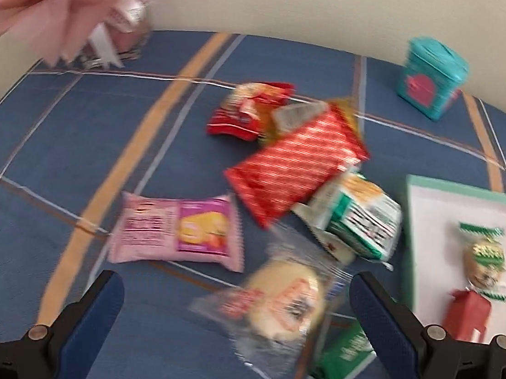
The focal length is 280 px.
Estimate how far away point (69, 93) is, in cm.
36.7
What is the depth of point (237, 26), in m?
0.439
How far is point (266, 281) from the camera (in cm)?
17.0
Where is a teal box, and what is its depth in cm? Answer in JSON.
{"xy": [435, 71], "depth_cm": 24.9}
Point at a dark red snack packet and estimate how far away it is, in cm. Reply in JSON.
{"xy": [287, 171], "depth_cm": 23.4}
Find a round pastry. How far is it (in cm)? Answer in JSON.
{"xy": [290, 304], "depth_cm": 16.1}
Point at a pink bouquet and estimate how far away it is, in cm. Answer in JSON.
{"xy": [84, 7], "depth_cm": 25.8}
